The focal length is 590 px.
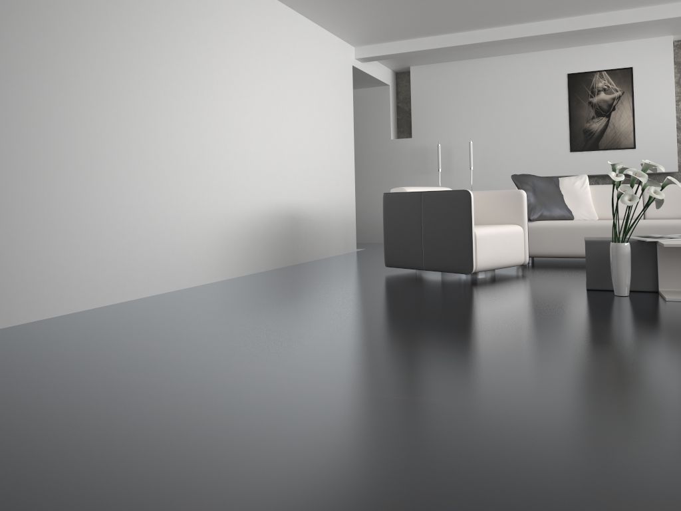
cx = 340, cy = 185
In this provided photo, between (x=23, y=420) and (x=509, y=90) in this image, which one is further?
(x=509, y=90)

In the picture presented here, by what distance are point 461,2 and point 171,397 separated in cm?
490

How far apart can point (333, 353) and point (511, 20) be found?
16.5 ft

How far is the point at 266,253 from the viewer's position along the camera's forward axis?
5.17m

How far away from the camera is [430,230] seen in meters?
4.45

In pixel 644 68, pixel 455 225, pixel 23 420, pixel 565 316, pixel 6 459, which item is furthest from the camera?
pixel 644 68

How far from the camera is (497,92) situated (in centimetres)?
782

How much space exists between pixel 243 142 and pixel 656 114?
5123 mm

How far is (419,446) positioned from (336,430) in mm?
225

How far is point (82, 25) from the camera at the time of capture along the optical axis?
134 inches

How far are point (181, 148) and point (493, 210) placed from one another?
8.34 ft

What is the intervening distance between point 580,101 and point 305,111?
368 cm

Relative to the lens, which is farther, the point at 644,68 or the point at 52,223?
the point at 644,68

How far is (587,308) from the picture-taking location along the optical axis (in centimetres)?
307

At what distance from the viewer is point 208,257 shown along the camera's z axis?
174 inches

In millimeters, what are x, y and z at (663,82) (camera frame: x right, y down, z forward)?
(3874, -1228, 7026)

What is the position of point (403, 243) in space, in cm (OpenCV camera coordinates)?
(50, 47, 466)

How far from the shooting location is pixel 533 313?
2.98 meters

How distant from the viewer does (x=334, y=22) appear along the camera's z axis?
6230 millimetres

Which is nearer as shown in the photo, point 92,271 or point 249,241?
point 92,271

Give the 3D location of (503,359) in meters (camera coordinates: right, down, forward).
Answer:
(0.59, 0.63, 2.12)

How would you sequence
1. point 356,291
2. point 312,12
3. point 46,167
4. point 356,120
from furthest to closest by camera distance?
point 356,120, point 312,12, point 356,291, point 46,167

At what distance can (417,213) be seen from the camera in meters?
4.56
